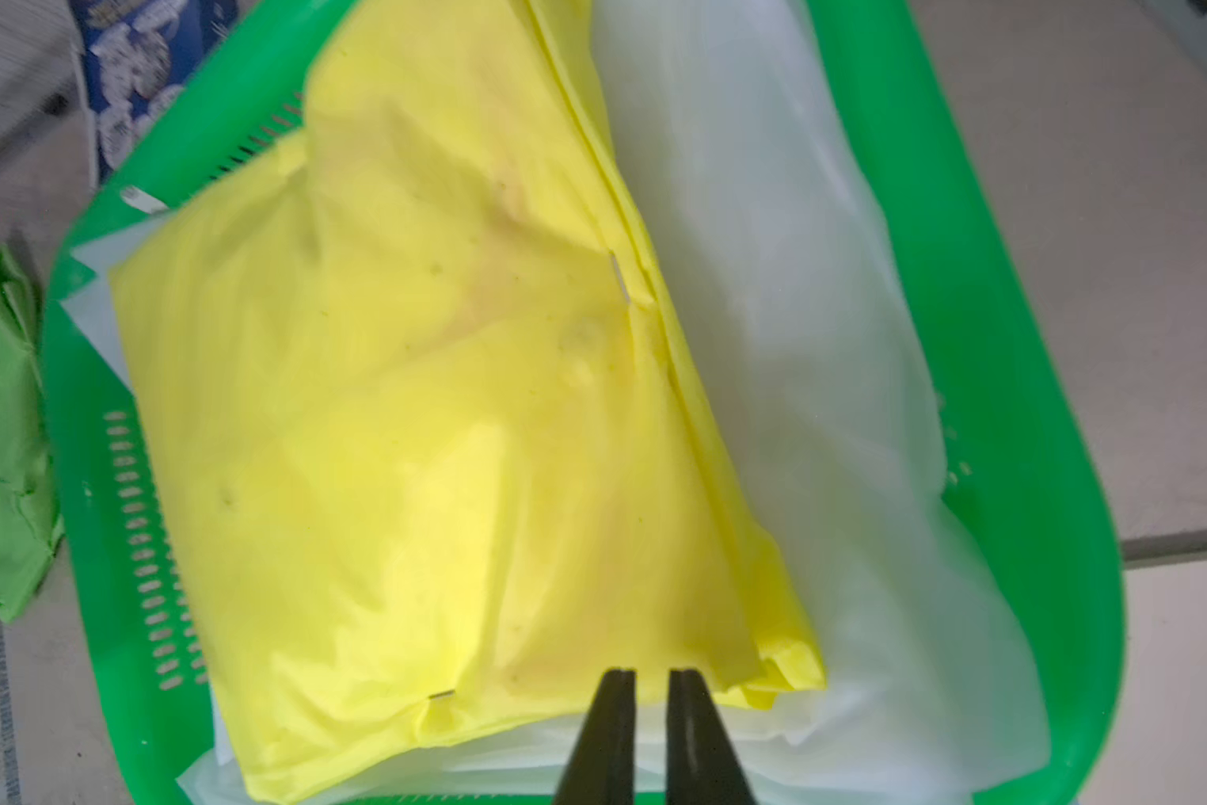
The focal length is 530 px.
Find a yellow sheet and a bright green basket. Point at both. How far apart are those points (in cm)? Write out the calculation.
Yellow sheet: at (460, 522), depth ≈ 13.5 cm
Bright green basket: at (1025, 496), depth ≈ 10.0 cm
Difference across the image ≈ 11.9 cm
Depth difference = 13.5 - 10.0 = 3.5 cm
Total distance = √(difference across the image² + depth difference²) = √(11.9² + 3.5²) = 12.4 cm
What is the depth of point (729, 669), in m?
0.105
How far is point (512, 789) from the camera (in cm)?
16.3
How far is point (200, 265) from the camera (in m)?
0.178
